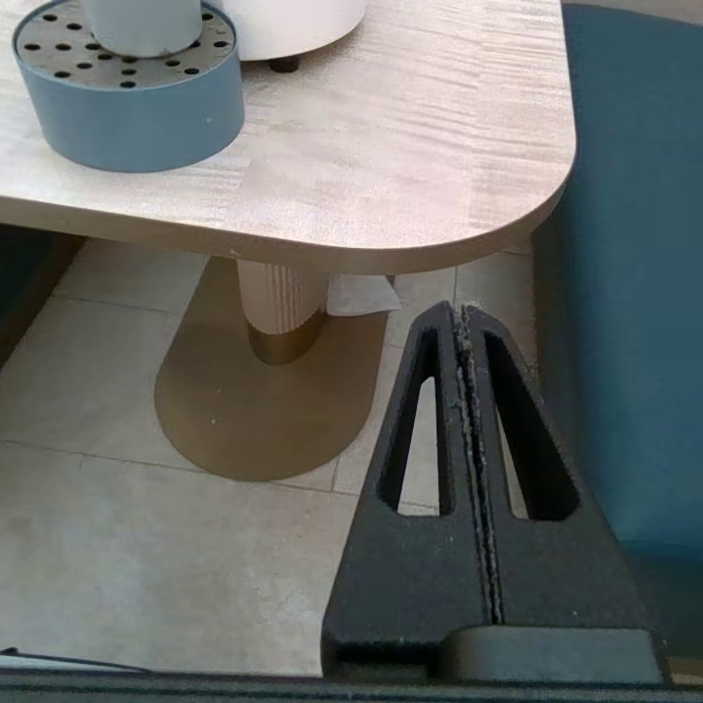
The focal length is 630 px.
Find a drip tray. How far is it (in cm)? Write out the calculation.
Location: (129, 107)
Endpoints: (26, 85), (240, 85)
Apparent size = 240 - 26 = 214 px
Real size: about 11.1 cm
Depth = focal length * real size / apparent size = 630 * 11.1 / 214 = 32.7 cm
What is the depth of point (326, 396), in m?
1.15
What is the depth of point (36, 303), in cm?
116.0
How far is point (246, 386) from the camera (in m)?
1.15
